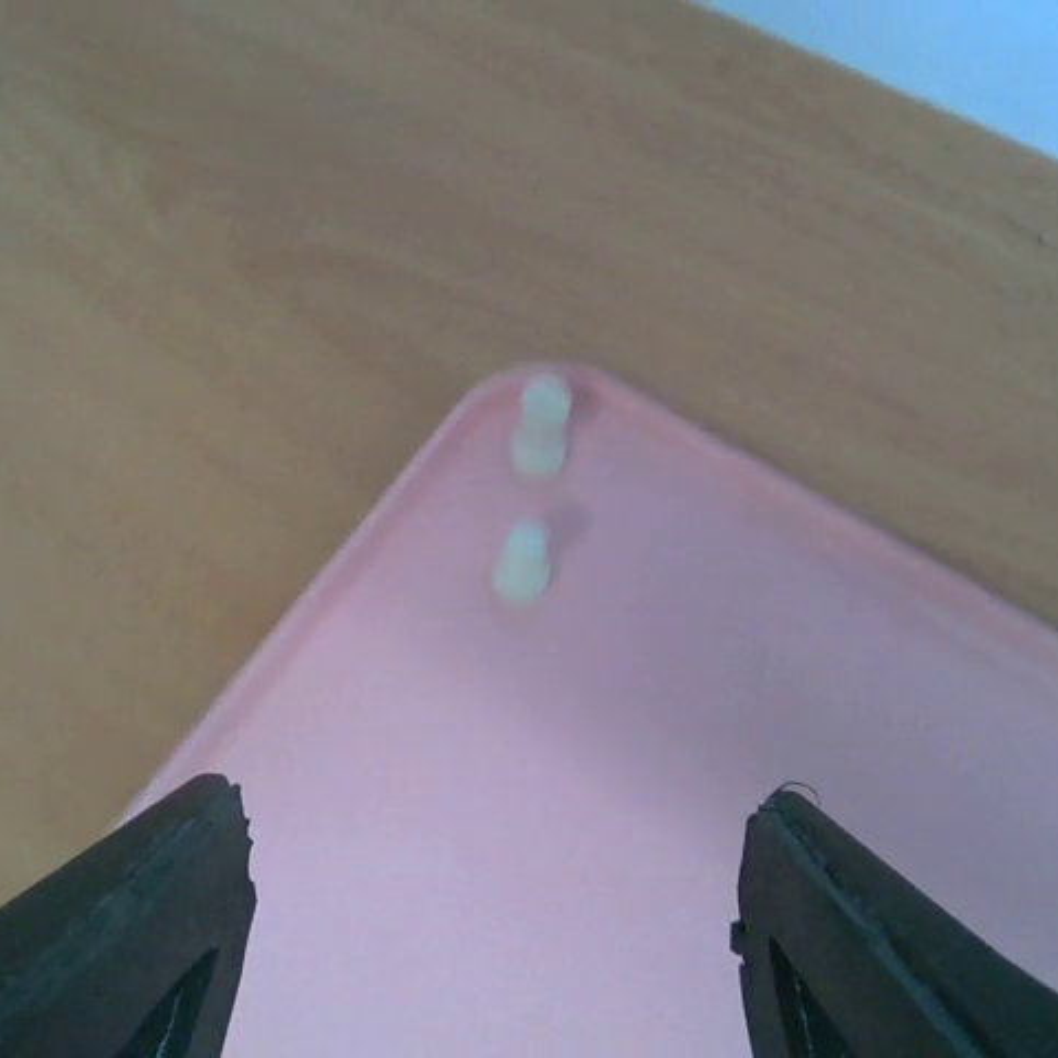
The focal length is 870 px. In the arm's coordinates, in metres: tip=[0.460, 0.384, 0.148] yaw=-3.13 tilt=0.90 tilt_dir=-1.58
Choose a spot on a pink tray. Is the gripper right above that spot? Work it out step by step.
Pink tray: pixel (503, 799)
Spot straight below the gripper: (491, 893)
Gap right in the picture: about 0.002 m
Gap up in the picture: about 0.022 m
Picture right, in the arm's axes = (cos(yaw), sin(yaw)) = (cos(-3.13), sin(-3.13)) = (-1.000, -0.012)
Picture up, in the arm's axes = (-sin(yaw), cos(yaw)) = (0.012, -1.000)
Move = gap right * picture right + gap up * picture up = 0.002 * (-1.000, -0.012) + 0.022 * (0.012, -1.000) = (-0.002, -0.022) m
New position = tip + move = (0.460, 0.384) + (-0.002, -0.022) = (0.458, 0.362) m
Length of the move = sqrt((-0.002)^2 + (-0.022)^2) = 0.022 m
Lined up (within 0.02 m)? 0.022 >= 0.02, so no
